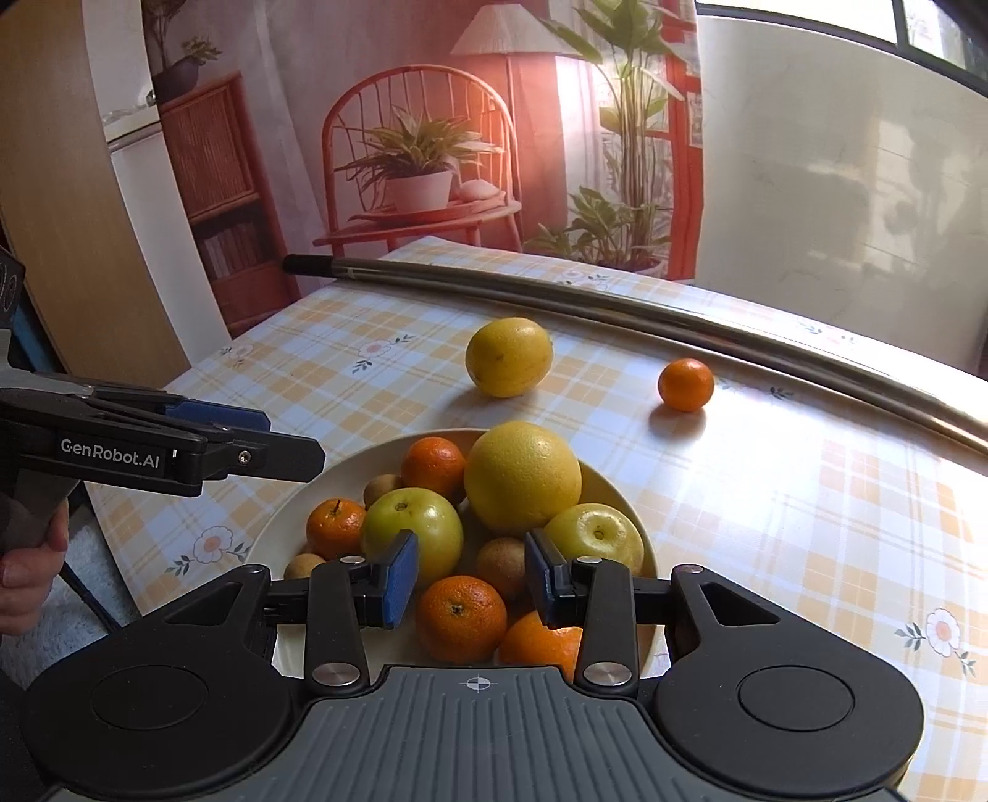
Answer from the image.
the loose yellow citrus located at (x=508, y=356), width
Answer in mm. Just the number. 61
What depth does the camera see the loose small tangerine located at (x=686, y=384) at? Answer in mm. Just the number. 278
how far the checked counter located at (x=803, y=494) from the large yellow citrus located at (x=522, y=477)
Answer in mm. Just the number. 178
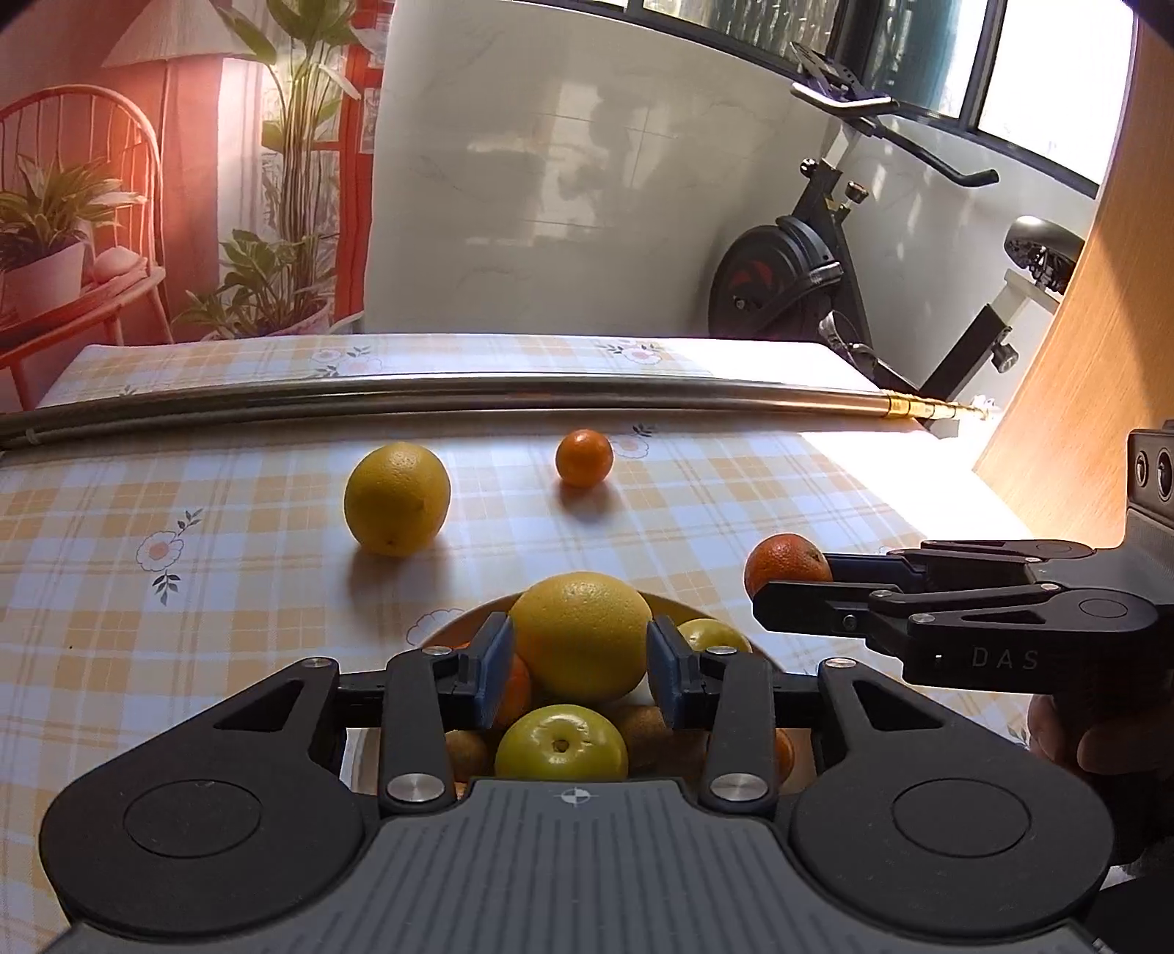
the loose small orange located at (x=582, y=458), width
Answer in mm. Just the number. 37
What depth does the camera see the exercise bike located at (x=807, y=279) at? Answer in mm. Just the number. 1128
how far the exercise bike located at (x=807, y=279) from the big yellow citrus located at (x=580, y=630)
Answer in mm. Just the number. 1199
